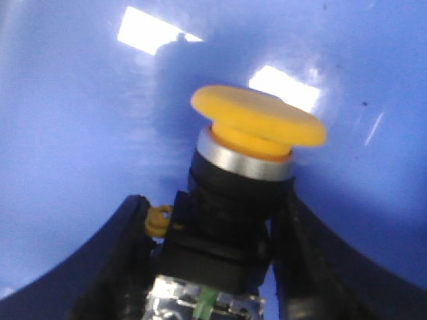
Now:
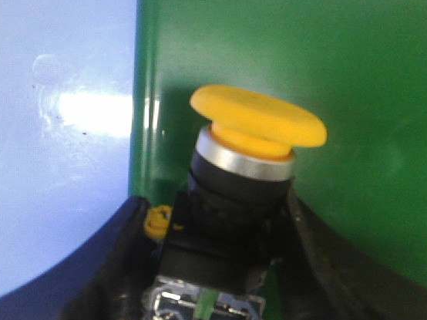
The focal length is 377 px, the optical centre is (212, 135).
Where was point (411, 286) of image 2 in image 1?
on the gripper
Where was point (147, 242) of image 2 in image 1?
on the gripper
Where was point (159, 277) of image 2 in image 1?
moved
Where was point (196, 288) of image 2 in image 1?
moved
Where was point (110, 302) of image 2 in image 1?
on the gripper
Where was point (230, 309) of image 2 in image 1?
moved
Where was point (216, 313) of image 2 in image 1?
moved
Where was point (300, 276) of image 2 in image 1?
on the gripper
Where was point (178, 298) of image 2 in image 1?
moved
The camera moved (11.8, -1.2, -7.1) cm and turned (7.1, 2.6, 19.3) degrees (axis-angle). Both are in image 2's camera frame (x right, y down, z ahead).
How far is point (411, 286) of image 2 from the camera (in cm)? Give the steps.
Match in image 1: it moves with the camera, so can't triangulate
Estimated depth ≈ 7.4 cm
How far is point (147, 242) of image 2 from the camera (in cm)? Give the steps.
Match in image 1: it moves with the camera, so can't triangulate
Estimated depth ≈ 11.3 cm
